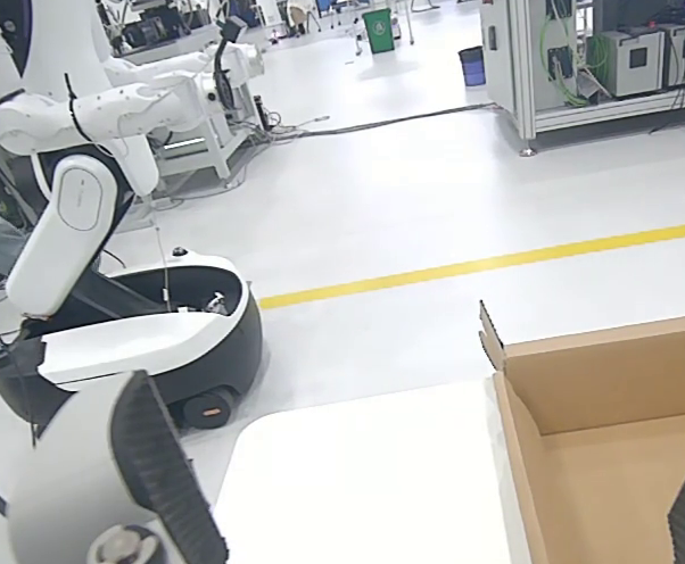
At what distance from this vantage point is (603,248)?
1.975 meters

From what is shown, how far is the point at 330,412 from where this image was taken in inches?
18.88

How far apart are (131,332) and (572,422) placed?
138.4cm

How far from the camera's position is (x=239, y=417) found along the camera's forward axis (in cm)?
167.9

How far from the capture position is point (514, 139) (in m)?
3.219

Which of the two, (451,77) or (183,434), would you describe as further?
(451,77)

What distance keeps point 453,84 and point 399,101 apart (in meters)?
0.470

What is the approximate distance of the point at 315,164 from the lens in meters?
3.677

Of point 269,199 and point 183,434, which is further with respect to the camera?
point 269,199

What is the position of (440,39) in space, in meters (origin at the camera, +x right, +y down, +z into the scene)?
(1.056, -2.539, 6.243)

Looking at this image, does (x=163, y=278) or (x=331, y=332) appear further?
(x=331, y=332)

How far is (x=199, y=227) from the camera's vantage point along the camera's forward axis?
320.8 centimetres

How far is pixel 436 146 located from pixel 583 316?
200.5cm

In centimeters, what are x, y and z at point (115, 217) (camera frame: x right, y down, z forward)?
(-57.6, -15.6, 154.1)

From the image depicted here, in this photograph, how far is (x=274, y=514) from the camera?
1.296 feet

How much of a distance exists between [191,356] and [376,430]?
115.4 centimetres

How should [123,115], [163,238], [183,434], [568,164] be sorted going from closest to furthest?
[123,115], [183,434], [568,164], [163,238]

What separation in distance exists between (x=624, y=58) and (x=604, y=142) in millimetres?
396

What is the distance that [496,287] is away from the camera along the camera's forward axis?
1.939 meters

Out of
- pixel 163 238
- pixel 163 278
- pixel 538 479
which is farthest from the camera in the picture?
pixel 163 238

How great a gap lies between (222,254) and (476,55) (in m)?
2.790

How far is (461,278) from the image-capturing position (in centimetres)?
205.5

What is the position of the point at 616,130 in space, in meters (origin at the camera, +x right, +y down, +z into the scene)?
(1.468, -0.830, 2.954)
